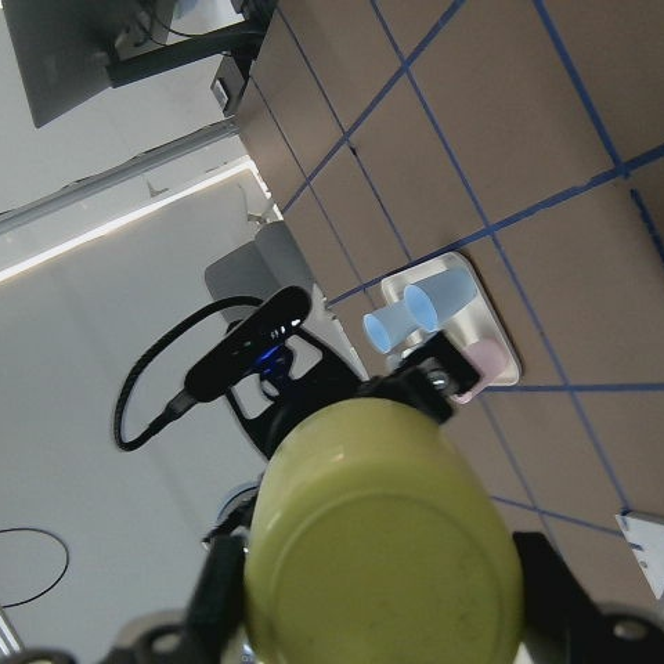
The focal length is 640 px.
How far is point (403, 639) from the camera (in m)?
0.14
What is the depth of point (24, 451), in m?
2.37
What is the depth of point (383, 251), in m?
1.14
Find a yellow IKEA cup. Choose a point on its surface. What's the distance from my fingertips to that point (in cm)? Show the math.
Where the fingertips would meet: pixel (377, 563), depth ≈ 16.0 cm
Yellow IKEA cup: pixel (385, 559), depth ≈ 13.7 cm
Ahead = object depth − fingertip depth = 13.7 − 16.0 = -2.3 cm
Right of the fingertips ≈ 0.0 cm
Down from the fingertips ≈ -0.9 cm
Distance = √(ahead² + right² + down²) = √((-2.3)² + 0.0² + (-0.9)²) = 2.5 cm
